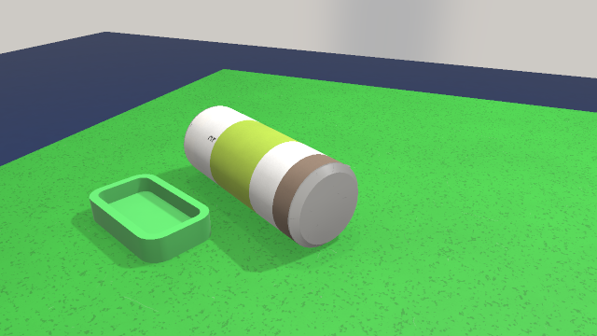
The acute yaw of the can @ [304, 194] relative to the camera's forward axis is 39°.
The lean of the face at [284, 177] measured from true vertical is 45°.
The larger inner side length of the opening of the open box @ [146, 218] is 6.9 centimetres.
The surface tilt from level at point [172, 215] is 0°.
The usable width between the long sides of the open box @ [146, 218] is 3.6 centimetres.
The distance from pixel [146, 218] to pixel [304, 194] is 11.0 centimetres.
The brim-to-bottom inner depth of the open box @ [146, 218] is 1.1 centimetres.
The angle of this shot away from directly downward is 64°.
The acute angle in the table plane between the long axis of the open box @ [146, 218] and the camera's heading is 47°.
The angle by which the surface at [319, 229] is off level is 90°.
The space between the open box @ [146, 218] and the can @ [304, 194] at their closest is 2.1 centimetres.
